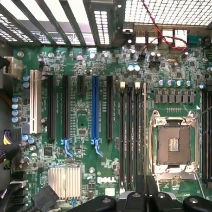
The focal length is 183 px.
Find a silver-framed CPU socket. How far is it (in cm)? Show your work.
Location: (173, 145)
Endpoints: (173, 117), (174, 177)
Span in pixels = sqrt((174 - 173)^2 + (177 - 117)^2) = 60 px
True span ≈ 8.8 cm
Distance from the camera = focal length * true span / span in pixels = 183 * 8.8 / 60 = 26.8 cm
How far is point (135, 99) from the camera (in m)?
0.27
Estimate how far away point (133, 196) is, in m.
0.10
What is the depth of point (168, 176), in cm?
26.5
